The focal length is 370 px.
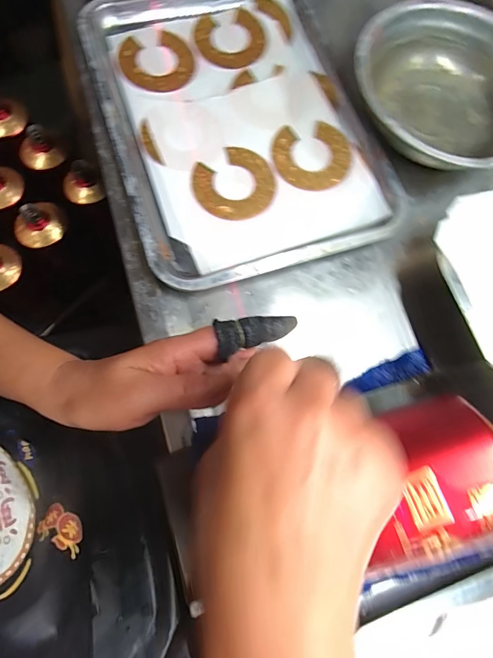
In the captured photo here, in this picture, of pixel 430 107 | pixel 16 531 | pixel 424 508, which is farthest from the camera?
pixel 430 107

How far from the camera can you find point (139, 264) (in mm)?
332

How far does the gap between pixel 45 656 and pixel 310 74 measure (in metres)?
0.536

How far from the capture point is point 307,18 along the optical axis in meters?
0.470

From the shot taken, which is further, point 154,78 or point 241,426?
point 154,78

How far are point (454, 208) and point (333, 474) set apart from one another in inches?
11.23

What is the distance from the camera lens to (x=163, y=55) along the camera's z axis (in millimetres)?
391

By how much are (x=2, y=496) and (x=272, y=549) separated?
194 mm

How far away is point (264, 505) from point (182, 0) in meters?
0.516

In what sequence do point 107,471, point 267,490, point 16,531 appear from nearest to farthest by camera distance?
point 267,490 < point 16,531 < point 107,471

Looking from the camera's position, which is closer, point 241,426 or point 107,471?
point 241,426

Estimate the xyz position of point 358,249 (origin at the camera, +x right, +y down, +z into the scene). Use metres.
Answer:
(0.108, -0.078, 0.360)

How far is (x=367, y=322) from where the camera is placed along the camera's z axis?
360 mm

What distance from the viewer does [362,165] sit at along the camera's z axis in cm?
38.1

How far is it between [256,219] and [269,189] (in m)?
0.037

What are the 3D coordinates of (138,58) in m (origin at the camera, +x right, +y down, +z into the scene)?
(-0.117, -0.291, 0.384)

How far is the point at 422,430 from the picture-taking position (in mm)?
222

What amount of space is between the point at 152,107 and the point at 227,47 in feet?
0.403

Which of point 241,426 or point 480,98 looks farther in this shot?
point 480,98

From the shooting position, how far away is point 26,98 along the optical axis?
4.100ft

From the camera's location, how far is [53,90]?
4.031 feet

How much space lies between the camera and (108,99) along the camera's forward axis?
1.166 feet

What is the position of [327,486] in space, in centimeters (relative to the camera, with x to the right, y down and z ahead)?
(3.0, 5.8, 14.1)
